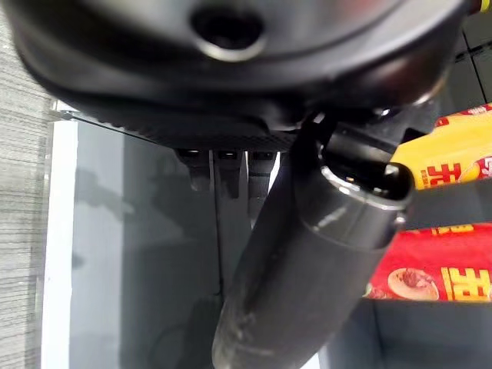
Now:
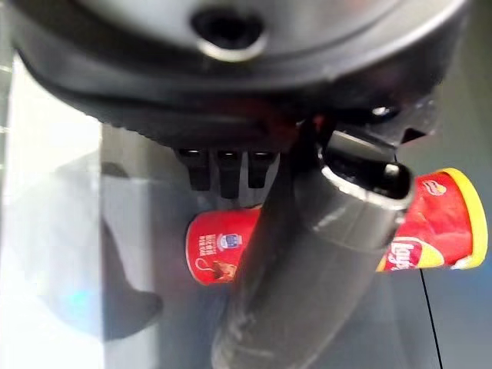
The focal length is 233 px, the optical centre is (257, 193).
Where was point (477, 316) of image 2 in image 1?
out of view
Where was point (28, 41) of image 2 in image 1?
on the gripper
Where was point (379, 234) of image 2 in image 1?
on the gripper
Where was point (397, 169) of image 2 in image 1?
on the gripper
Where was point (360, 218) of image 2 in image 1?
on the gripper
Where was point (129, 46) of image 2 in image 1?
on the gripper
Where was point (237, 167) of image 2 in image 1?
on the gripper
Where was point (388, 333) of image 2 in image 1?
out of view
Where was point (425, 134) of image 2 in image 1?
on the gripper
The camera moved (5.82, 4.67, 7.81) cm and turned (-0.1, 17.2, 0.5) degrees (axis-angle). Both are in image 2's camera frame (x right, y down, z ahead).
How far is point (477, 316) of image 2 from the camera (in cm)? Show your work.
Match in image 1: out of view, so can't triangulate
Estimated depth ≈ 28.8 cm
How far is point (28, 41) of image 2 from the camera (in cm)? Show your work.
Match in image 1: it moves with the camera, so can't triangulate
Estimated depth ≈ 4.7 cm
